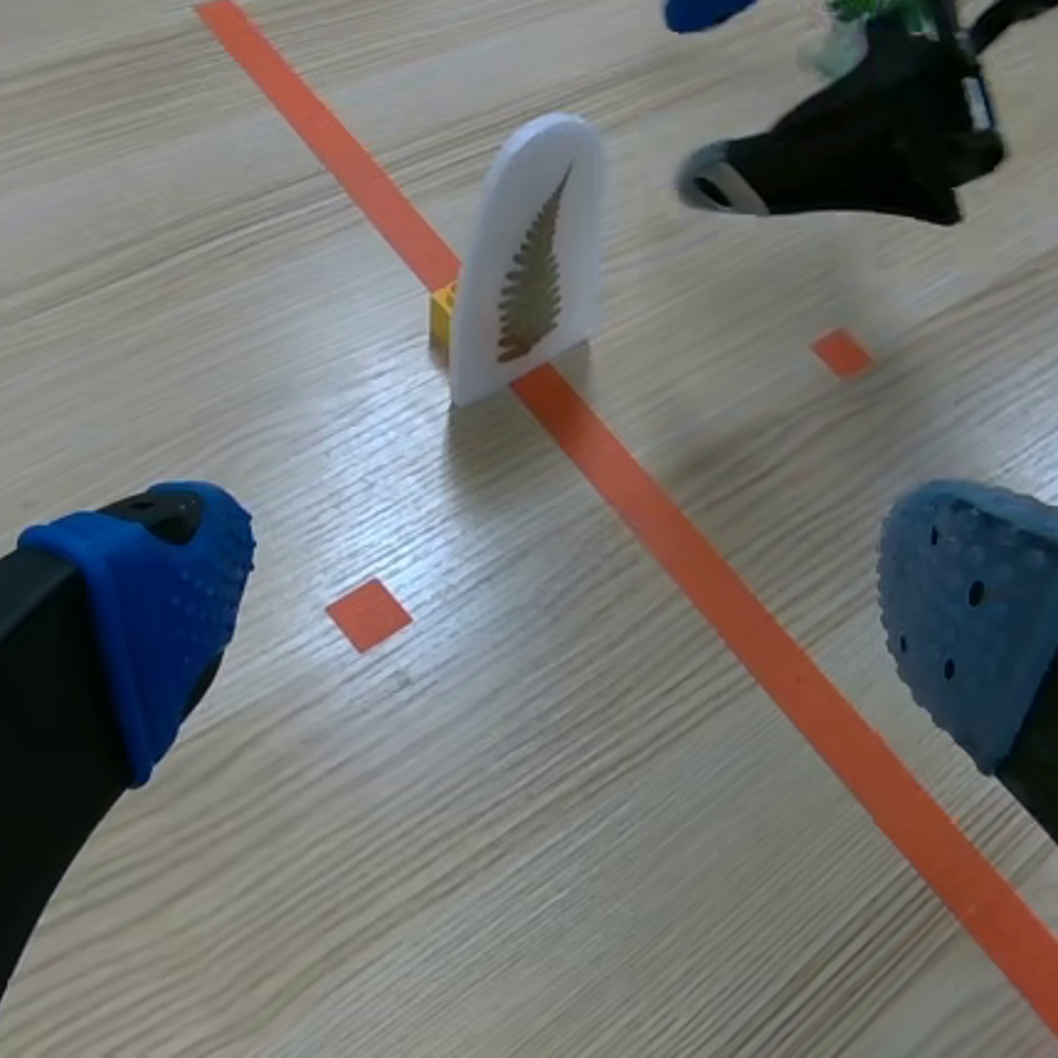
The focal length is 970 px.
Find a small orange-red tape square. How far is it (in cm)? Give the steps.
Location: (368, 612)
Edge pixels: (344, 632), (394, 596)
Size in pixels = √((394 − 344)² + (632 − 596)²) = 62 px
Physical size ≈ 1.9 cm
Distance from the camera = focal length × physical size ÷ size in pixels = 970 × 1.9 ÷ 62 = 29.7 cm
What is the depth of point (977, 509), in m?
0.099
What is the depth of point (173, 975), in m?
0.251
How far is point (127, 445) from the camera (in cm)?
33.4
